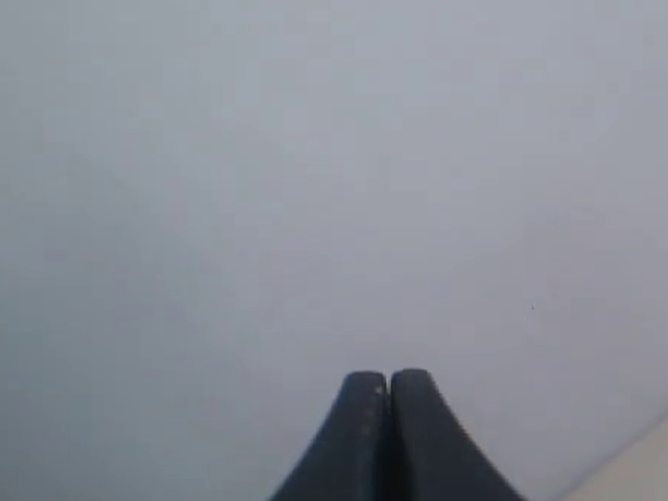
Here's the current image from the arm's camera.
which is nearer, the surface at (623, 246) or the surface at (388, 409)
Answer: the surface at (388, 409)
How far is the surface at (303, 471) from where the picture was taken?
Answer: 3.5 inches
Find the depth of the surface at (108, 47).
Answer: 25.3 inches
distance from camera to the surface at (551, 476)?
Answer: 29.9 inches
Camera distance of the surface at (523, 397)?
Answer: 28.8 inches
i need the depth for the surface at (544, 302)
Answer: 27.1 inches
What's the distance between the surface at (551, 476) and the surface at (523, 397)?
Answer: 3.8 inches
